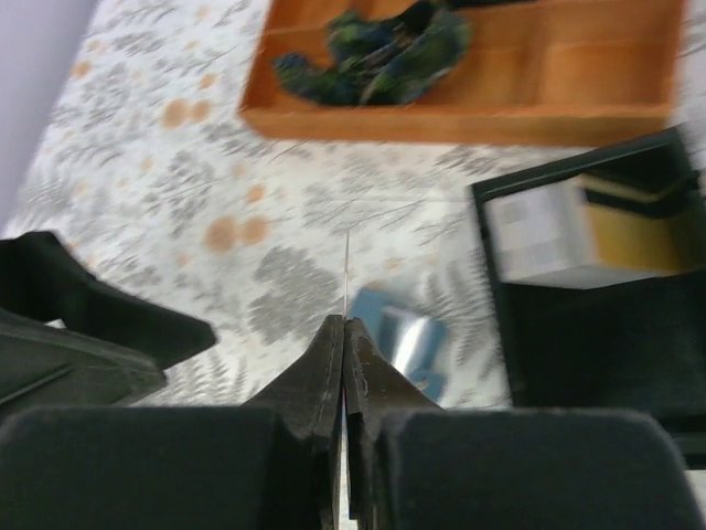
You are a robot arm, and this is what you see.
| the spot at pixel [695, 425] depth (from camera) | 0.26 metres |
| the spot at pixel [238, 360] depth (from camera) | 0.43 metres |
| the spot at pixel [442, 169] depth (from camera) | 0.40 metres |
